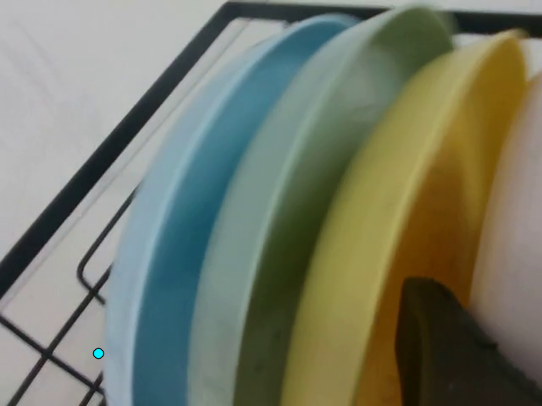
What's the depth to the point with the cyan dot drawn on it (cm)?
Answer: 34.8 centimeters
